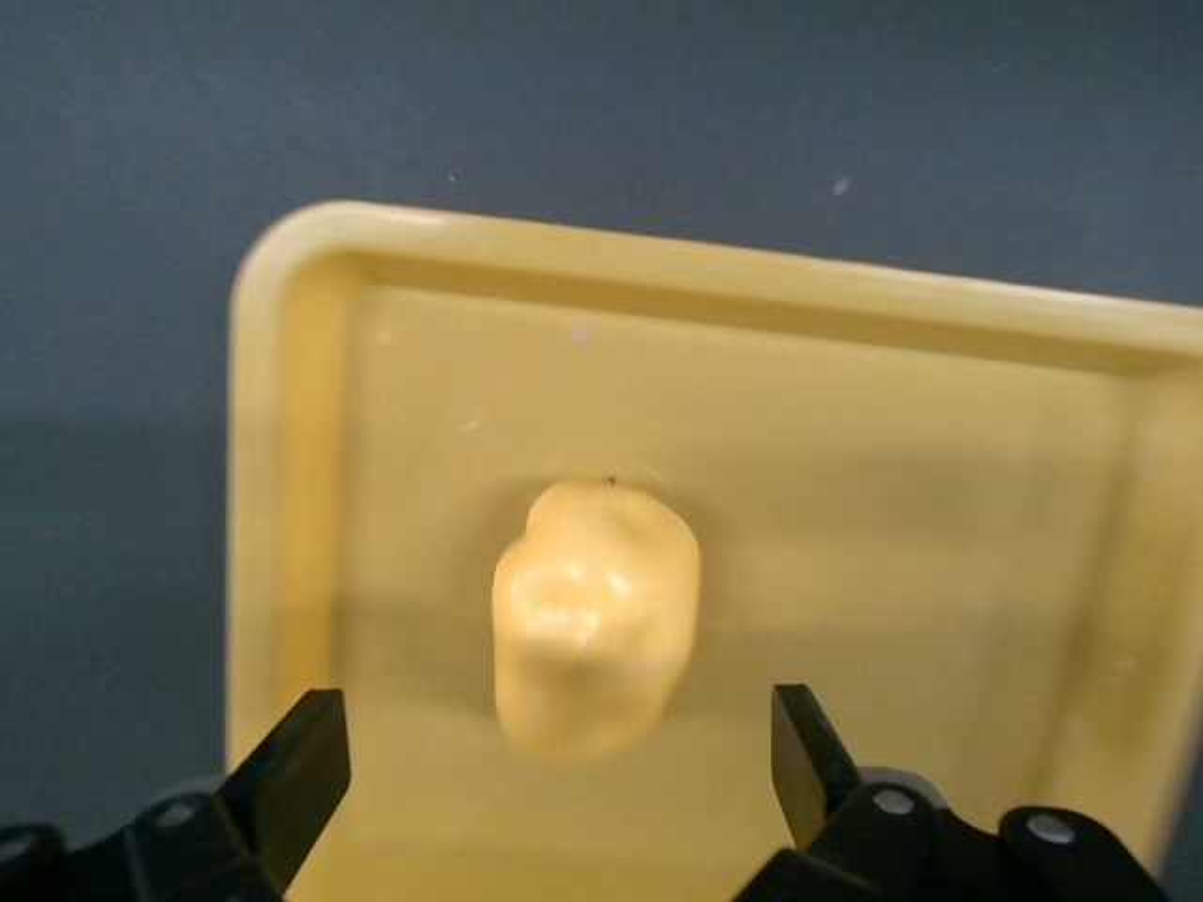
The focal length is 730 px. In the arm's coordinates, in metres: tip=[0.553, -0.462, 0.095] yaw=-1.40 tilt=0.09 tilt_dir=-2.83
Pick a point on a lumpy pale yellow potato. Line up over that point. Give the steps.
Lumpy pale yellow potato: pixel (594, 587)
Where the gripper would land: (568, 655)
Offset right in the picture ≈ 0.008 m
Offset up in the picture ≈ 0.019 m
Picture right, in the arm's axes = (cos(yaw), sin(yaw)) = (cos(-1.40), sin(-1.40)) = (0.170, -0.985)
Picture up, in the arm's axes = (-sin(yaw), cos(yaw)) = (0.985, 0.170)
Move = offset right · picture right + offset up · picture up = 0.008 · (0.170, -0.985) + 0.019 · (0.985, 0.170) = (0.020, -0.005) m
Target = tip + move = (0.553, -0.462) + (0.020, -0.005) = (0.573, -0.467) m
Length of the move = √(0.020² + (-0.005)²) = 0.021 m
Lined up before the move (within 0.02 m)? 0.021 ≥ 0.02, so no
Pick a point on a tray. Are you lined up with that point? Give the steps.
Tray: pixel (933, 480)
Where the gripper would land: (568, 655)
Offset right in the picture ≈ 0.127 m
Offset up in the picture ≈ 0.036 m
Picture right, in the arm's axes = (cos(yaw), sin(yaw)) = (cos(-1.40), sin(-1.40)) = (0.170, -0.985)
Picture up, in the arm's axes = (-sin(yaw), cos(yaw)) = (0.985, 0.170)
Move = offset right · picture right + offset up · picture up = 0.127 · (0.170, -0.985) + 0.036 · (0.985, 0.170) = (0.057, -0.119) m
Target = tip + move = (0.553, -0.462) + (0.057, -0.119) = (0.610, -0.581) m
Length of the move = √(0.057² + (-0.119)²) = 0.132 m
Lined up (within 0.02 m)? 0.132 ≥ 0.02, so no
